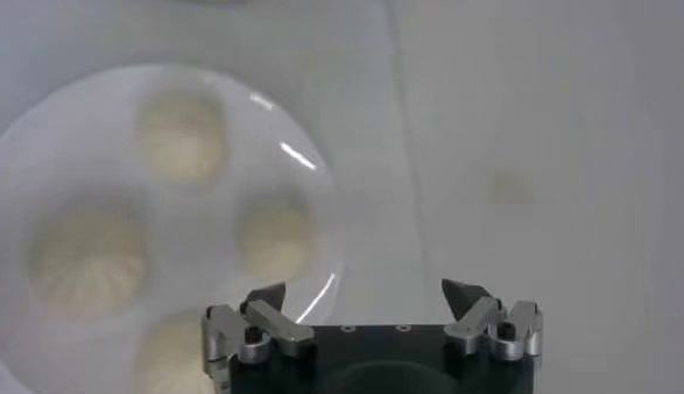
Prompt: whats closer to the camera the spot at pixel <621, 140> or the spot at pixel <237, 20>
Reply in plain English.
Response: The spot at pixel <621, 140> is nearer the lens.

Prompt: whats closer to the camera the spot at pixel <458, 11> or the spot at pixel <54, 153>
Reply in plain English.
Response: The spot at pixel <54, 153> is nearer the lens.

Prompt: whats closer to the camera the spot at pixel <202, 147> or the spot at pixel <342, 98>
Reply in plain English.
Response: The spot at pixel <202, 147> is nearer the lens.

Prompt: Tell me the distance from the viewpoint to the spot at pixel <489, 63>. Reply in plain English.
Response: 44.3 cm or so.

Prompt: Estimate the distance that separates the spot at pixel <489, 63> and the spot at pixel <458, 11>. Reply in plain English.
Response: Somewhere around 8.7 cm.

